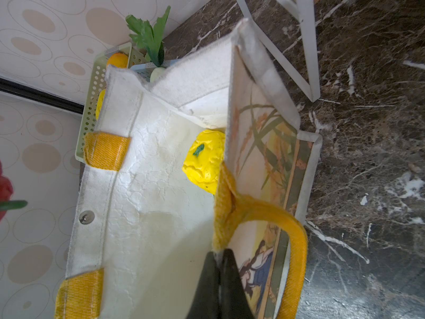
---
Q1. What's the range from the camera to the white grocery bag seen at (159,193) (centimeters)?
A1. About 24.8 centimeters.

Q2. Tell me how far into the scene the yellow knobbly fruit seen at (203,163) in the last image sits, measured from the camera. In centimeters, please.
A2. About 17.5 centimeters.

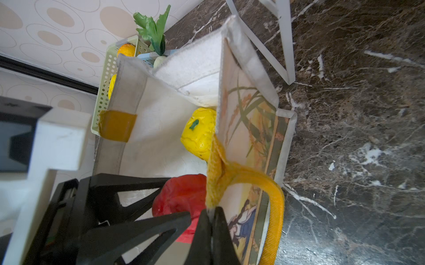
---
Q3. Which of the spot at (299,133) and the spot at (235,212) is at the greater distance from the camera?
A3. The spot at (299,133).

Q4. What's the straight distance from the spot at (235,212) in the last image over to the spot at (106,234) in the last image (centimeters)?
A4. About 11.0 centimeters.

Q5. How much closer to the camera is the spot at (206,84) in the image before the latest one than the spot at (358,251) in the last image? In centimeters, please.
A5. 8.0 centimeters.

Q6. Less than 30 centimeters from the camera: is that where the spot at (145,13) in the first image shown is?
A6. No.

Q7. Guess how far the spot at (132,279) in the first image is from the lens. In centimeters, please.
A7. About 21.4 centimeters.

